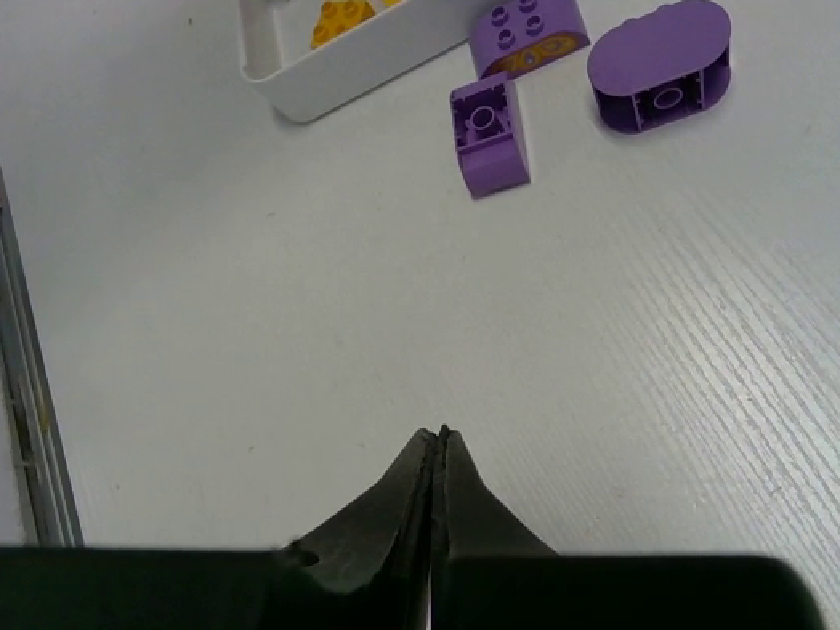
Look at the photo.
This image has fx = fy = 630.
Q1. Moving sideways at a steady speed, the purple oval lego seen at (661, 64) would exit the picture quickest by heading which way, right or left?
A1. right

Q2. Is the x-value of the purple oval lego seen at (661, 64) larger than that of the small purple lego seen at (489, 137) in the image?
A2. yes

